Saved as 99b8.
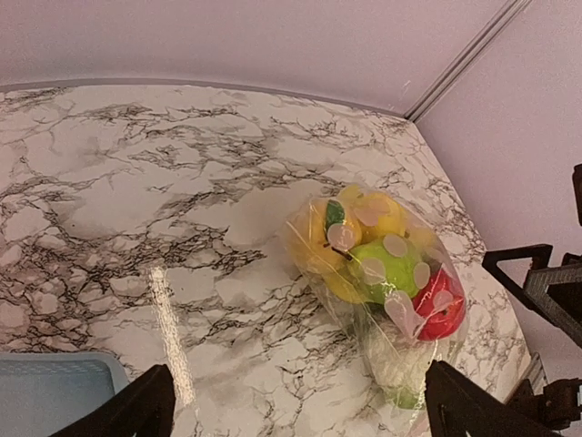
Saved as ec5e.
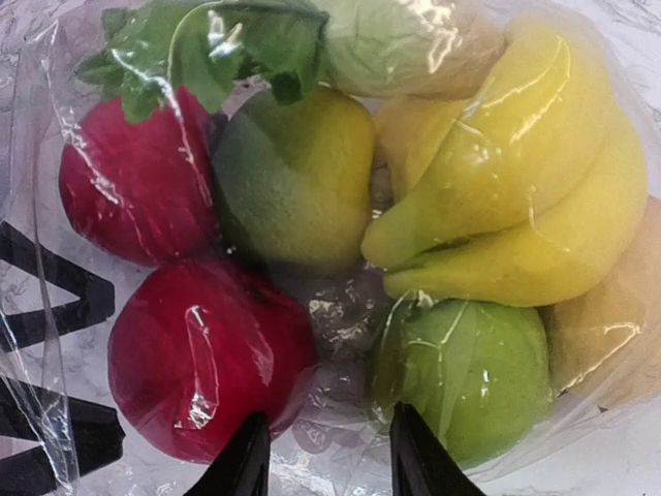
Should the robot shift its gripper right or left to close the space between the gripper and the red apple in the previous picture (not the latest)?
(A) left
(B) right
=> B
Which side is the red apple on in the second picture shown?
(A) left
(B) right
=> A
